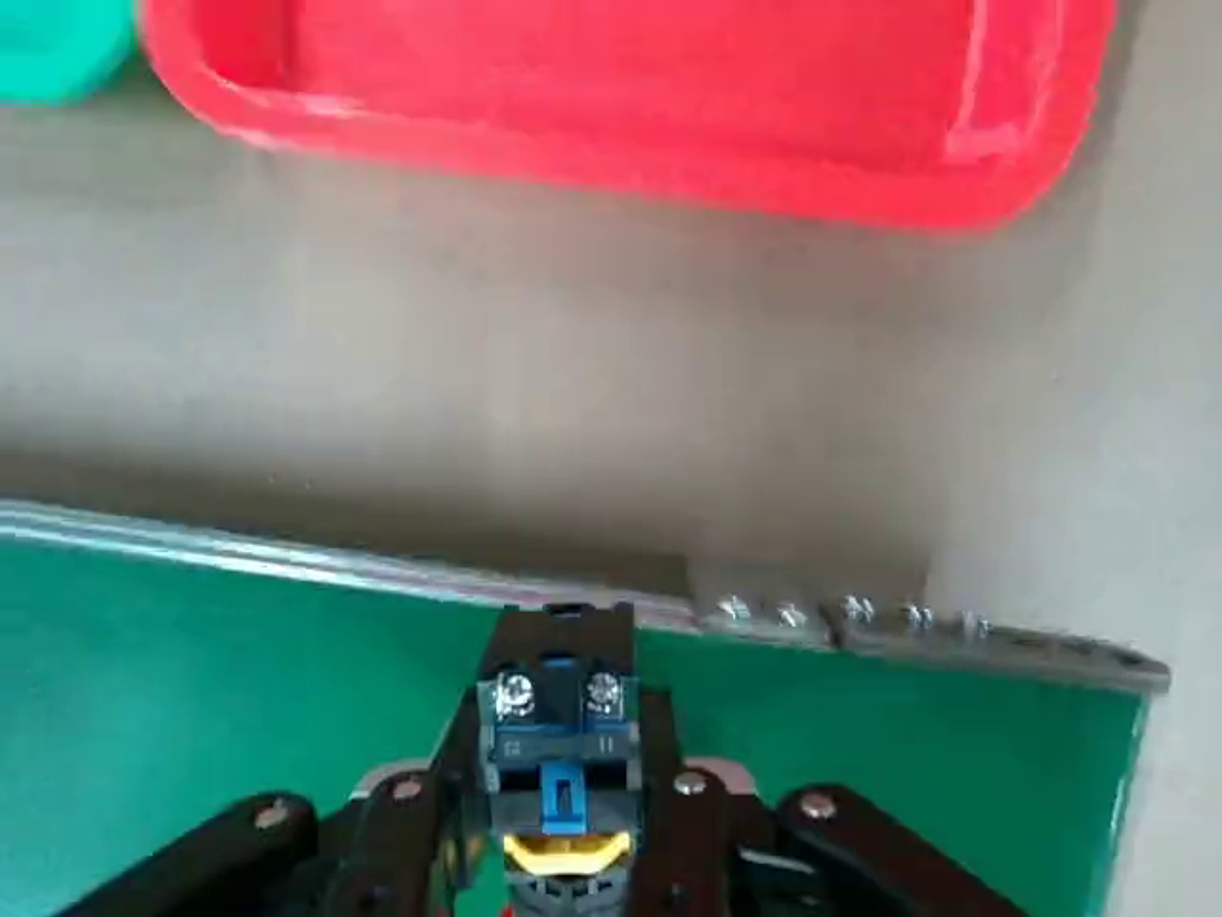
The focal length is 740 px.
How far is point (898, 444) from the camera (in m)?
0.240
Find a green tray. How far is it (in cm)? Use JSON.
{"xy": [188, 669], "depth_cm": 19.0}
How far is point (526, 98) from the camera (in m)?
0.233
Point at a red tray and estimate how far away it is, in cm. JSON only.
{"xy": [898, 113], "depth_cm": 22.7}
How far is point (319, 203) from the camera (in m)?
0.240
